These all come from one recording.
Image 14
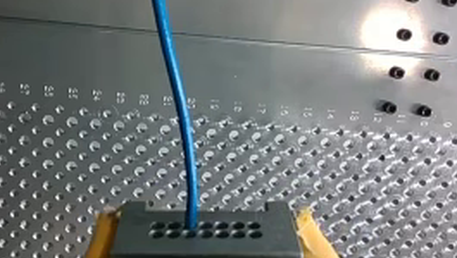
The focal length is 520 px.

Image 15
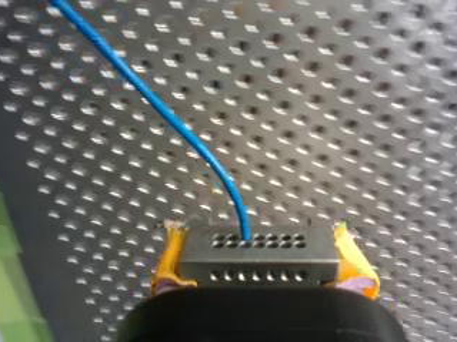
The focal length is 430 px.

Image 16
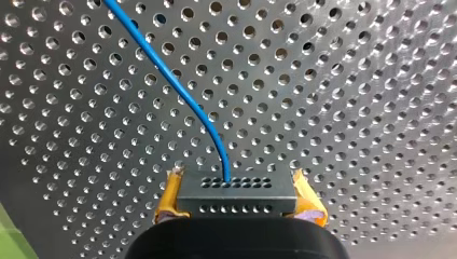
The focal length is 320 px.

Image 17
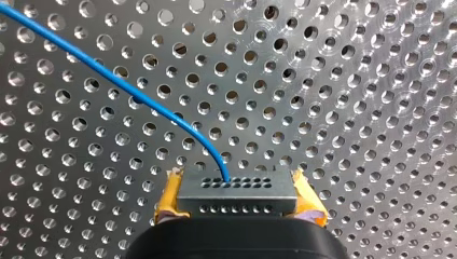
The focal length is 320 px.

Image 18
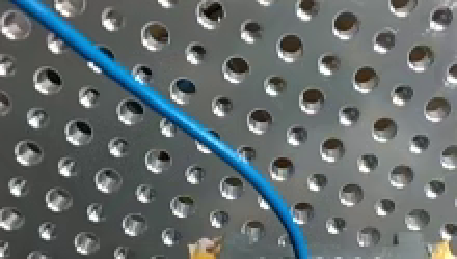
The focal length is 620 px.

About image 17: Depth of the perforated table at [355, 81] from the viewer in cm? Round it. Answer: Estimated at 22 cm.
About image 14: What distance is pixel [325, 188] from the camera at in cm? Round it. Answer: Close to 47 cm.
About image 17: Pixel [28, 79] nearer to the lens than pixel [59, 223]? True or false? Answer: True
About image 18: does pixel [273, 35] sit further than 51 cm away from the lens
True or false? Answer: False
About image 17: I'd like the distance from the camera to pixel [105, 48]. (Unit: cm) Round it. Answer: About 20 cm from the camera.
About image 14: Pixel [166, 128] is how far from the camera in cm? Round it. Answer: Maybe 44 cm.
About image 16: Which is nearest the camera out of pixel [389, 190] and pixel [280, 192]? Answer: Pretty sure it's pixel [280, 192].
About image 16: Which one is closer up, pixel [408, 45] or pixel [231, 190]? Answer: Pixel [231, 190] is closer.
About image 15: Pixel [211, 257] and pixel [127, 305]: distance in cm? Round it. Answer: About 26 cm, straight-line.
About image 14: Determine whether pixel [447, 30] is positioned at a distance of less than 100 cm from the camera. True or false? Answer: True
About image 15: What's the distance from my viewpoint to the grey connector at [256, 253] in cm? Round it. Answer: Around 11 cm.
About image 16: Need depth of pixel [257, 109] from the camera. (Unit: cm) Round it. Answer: Pixel [257, 109] sits about 26 cm away.
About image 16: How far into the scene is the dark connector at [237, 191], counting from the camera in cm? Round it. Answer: Looks like 11 cm.
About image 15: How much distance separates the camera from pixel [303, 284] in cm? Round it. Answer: 11 cm.
